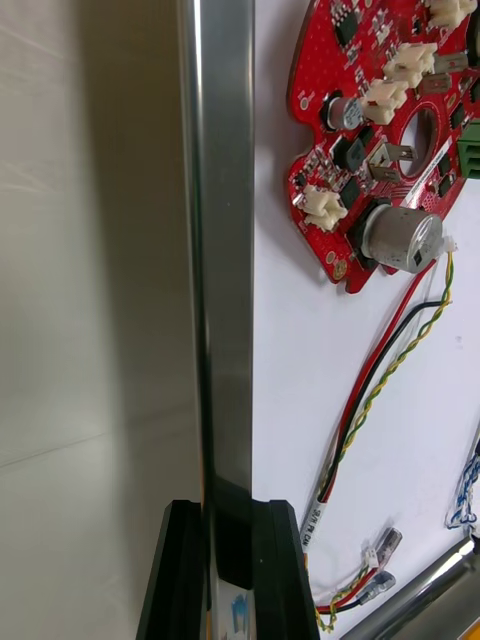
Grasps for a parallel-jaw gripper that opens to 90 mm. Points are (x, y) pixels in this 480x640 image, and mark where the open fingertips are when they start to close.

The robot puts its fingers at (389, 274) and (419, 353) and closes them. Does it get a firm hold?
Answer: No

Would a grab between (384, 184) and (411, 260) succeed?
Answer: Yes

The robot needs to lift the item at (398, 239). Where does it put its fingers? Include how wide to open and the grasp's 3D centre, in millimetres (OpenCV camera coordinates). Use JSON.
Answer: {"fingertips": [[370, 288], [407, 179]], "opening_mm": 45, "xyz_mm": [64, -34, 160]}

